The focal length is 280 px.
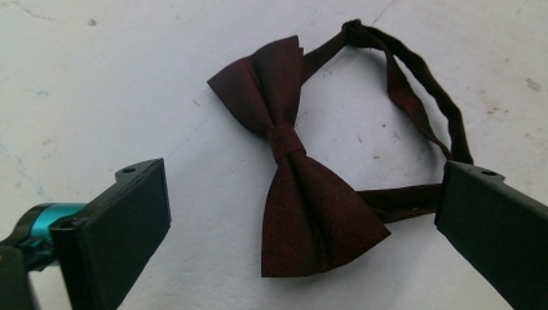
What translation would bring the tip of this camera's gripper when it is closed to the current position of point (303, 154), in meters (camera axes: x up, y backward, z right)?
(0.008, -0.008, 0.003)

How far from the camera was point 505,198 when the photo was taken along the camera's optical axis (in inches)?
2.76

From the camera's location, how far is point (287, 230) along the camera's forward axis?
10.9cm

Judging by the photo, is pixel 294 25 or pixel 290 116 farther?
pixel 294 25

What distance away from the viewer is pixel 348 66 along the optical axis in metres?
0.17

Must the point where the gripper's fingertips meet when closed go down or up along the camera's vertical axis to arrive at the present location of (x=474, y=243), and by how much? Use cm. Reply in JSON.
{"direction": "down", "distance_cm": 1.8}

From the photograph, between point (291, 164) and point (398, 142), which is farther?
point (398, 142)

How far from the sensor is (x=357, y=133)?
0.16 m

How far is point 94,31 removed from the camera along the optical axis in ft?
0.62

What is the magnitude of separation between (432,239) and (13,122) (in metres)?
0.24

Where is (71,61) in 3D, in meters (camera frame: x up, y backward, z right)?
(0.061, -0.182, -0.133)

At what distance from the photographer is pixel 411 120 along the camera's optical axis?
16.0 centimetres

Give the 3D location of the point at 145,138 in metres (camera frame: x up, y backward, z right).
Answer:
(0.009, -0.161, -0.074)

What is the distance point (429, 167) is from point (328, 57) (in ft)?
0.29

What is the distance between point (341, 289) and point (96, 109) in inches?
6.74

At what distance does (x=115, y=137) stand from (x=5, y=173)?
6.2 centimetres

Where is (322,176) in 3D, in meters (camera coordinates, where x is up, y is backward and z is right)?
(-0.009, -0.113, 0.019)

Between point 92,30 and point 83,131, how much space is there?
0.08 meters

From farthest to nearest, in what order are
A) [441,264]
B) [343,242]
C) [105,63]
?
[105,63] > [441,264] > [343,242]

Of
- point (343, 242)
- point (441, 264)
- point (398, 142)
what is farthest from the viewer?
point (398, 142)

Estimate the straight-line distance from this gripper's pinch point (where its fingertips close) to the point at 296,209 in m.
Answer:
0.01

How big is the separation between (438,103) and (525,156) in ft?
0.17

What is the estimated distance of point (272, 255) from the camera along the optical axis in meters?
0.11

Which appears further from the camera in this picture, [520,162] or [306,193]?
[520,162]

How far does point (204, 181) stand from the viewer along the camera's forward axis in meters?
0.15

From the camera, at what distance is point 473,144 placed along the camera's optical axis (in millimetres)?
155

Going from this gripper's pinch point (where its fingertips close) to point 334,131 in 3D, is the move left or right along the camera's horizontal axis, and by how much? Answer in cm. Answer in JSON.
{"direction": "right", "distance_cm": 2.4}
